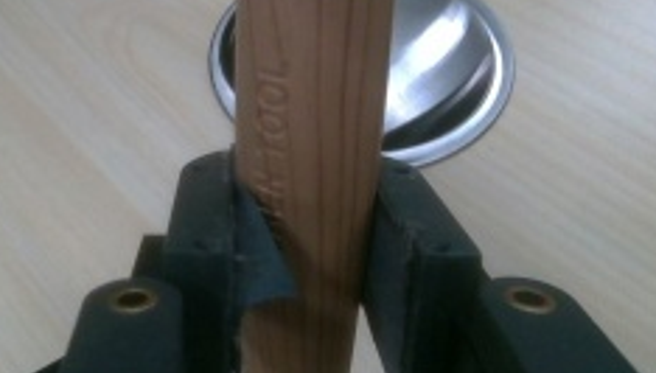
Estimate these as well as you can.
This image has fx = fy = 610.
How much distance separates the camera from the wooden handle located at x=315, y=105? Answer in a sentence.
The distance from the camera to the wooden handle located at x=315, y=105 is 8.1 cm.

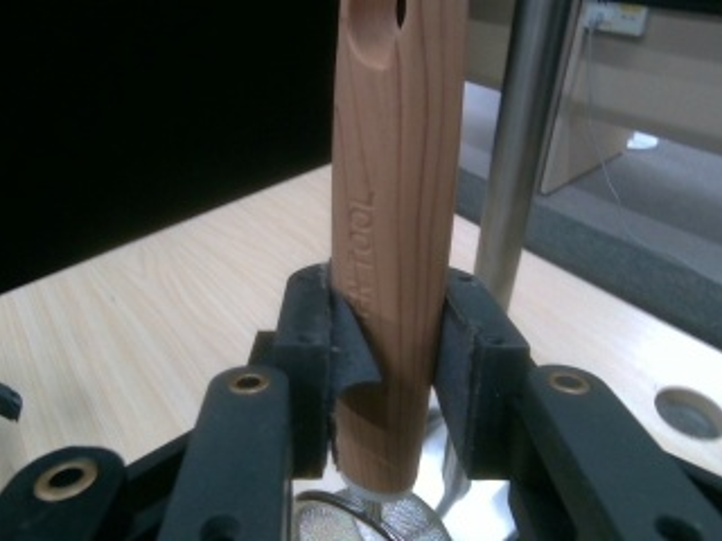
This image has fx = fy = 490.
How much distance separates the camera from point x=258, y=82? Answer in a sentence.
The distance from the camera to point x=258, y=82 is 99.3 cm.

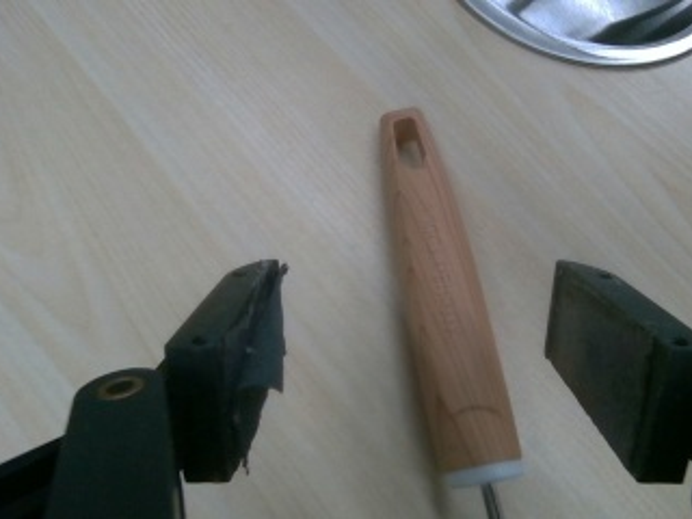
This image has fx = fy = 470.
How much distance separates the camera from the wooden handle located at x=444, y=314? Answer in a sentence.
The distance from the camera to the wooden handle located at x=444, y=314 is 13.4 cm.

